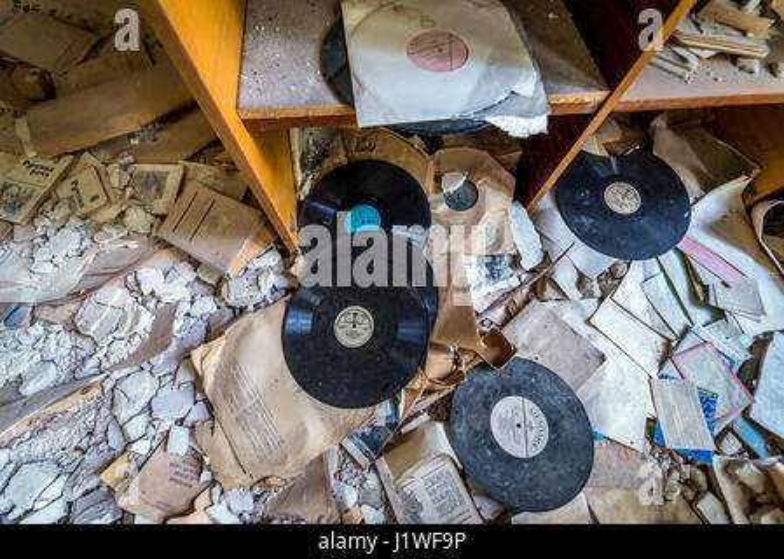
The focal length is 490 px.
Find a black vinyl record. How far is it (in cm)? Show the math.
Position in the image: (360, 327)
Edges: (309, 393), (416, 248)
Apparent size = sqrt((416 - 309)^2 + (393 - 248)^2) = 180 px
Real size ≈ 31.2 cm
Depth = focal length * real size / apparent size = 490 * 31.2 / 180 = 84.9 cm
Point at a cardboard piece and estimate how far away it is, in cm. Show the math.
Position in the image: (264, 402)
Edges: (226, 334), (302, 470)
Apparent size = sqrt((302 - 226)^2 + (470 - 334)^2) = 156 px
Real size ≈ 26.3 cm
Depth = focal length * real size / apparent size = 490 * 26.3 / 156 = 82.6 cm
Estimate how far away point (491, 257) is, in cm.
96.6
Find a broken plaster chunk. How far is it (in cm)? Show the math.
Position in the image: (30, 483)
Edges: (13, 502), (51, 463)
Apparent size = sqrt((51 - 13)^2 + (502 - 463)^2) = 54 px
Real size ≈ 8.6 cm
Depth = focal length * real size / apparent size = 490 * 8.6 / 54 = 78.0 cm
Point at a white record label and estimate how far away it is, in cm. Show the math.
Position in the image: (519, 427)
Edges: (500, 402), (540, 453)
Apparent size = sqrt((540 - 500)^2 + (453 - 402)^2) = 65 px
Real size ≈ 11.0 cm
Depth = focal length * real size / apparent size = 490 * 11.0 / 65 = 82.9 cm
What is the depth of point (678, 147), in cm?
106.9
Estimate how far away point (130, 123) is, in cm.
94.5
